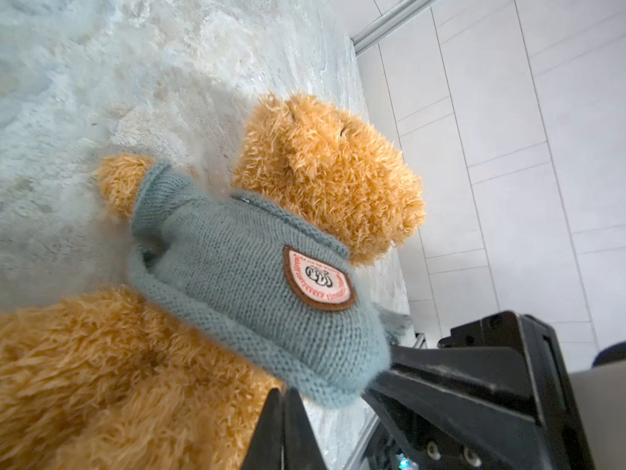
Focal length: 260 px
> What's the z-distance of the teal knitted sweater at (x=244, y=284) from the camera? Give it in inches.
3.8
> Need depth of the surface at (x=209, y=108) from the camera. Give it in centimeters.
24.3
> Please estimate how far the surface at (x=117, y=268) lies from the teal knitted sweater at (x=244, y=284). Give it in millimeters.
108
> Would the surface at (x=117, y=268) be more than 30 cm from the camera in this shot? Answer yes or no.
no
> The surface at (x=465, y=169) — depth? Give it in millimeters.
657
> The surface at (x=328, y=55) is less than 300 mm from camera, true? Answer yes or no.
no
